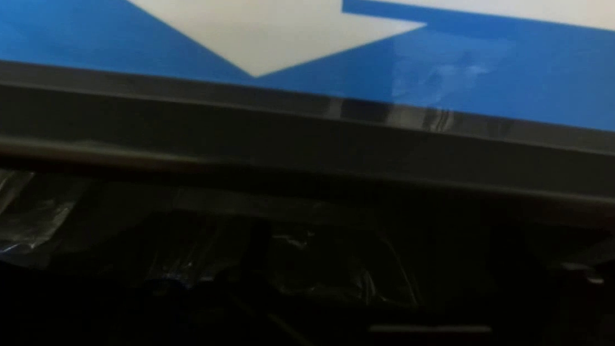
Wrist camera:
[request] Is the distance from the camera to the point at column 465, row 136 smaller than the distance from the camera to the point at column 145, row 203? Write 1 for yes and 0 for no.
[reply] 1
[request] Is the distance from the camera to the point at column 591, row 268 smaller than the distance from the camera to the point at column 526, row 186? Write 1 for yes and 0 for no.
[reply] 0
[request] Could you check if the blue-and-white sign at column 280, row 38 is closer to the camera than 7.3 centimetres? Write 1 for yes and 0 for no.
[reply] 0
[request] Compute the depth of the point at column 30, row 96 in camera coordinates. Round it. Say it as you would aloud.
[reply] eleven centimetres
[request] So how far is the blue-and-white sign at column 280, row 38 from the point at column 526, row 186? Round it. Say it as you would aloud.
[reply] eight centimetres
